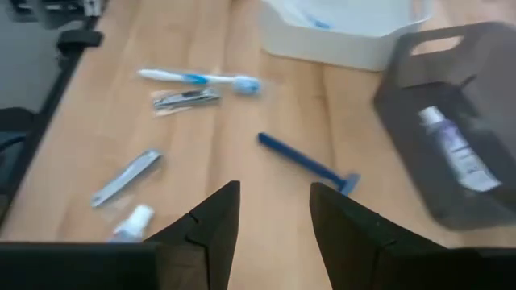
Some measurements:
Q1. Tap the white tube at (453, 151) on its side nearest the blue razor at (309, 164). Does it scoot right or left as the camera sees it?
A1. right

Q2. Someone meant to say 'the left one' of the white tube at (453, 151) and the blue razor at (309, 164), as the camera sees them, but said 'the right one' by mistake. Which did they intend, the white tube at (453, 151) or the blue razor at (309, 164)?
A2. the blue razor

